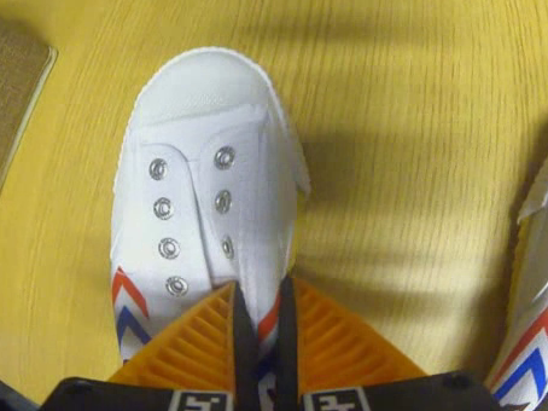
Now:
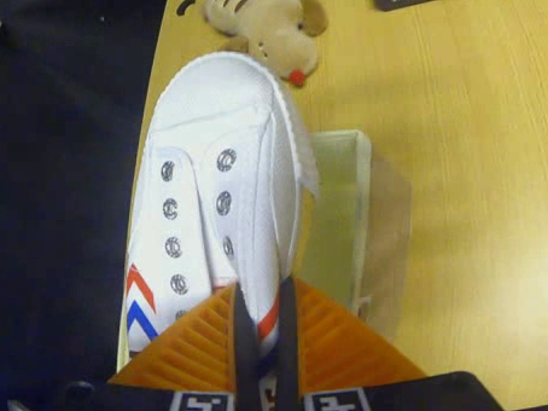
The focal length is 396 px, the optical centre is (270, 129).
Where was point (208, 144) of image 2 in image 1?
moved
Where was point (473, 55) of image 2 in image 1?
out of view
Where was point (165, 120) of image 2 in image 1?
moved
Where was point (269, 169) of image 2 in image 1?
moved
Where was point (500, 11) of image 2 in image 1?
out of view
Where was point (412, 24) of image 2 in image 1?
out of view
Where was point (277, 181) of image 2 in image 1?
moved
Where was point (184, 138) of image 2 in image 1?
moved
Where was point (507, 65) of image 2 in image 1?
out of view
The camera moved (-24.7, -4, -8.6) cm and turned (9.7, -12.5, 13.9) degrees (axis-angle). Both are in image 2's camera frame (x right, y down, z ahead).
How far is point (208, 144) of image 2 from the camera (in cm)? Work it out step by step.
Same point in image 1: it moved, so can't triangulate
Estimated depth ≈ 15.1 cm
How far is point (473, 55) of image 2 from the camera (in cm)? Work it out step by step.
Same point in image 1: out of view, so can't triangulate
Estimated depth ≈ 39.4 cm
